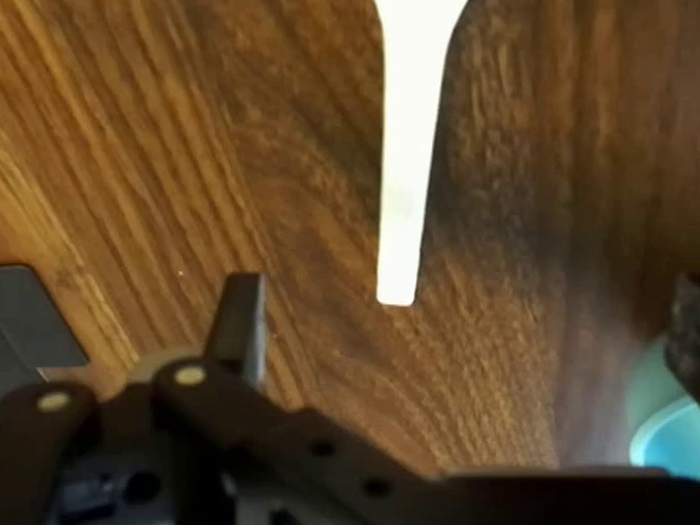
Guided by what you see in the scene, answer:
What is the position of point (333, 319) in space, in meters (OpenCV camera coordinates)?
(-0.005, 0.018, 0.243)

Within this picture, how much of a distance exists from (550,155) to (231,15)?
8.5 centimetres

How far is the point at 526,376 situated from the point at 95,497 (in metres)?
0.17

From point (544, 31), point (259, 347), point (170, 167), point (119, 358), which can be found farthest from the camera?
point (119, 358)

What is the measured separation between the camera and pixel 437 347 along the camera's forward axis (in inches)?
9.63

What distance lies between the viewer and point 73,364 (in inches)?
10.98

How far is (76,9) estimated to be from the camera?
0.18 meters

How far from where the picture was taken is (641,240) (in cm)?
20.4

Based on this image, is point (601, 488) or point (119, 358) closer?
point (601, 488)

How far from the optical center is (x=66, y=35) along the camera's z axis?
18.5cm

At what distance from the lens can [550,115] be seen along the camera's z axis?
18.1 centimetres

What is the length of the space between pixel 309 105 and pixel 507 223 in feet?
0.20

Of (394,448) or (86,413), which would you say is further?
(394,448)

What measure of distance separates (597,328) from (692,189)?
0.06m

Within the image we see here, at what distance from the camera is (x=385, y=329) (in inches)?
9.54

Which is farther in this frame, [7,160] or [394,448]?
[394,448]

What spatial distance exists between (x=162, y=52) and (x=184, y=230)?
59 millimetres

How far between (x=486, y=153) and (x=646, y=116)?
38 millimetres

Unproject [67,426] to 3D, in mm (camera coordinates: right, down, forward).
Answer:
(-38, 22, 102)

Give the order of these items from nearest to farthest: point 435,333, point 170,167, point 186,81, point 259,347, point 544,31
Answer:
1. point 259,347
2. point 544,31
3. point 186,81
4. point 170,167
5. point 435,333

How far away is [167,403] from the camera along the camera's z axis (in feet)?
0.36

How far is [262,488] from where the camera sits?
0.09 meters

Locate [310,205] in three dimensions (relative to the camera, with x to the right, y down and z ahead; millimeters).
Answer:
(-11, -16, 212)
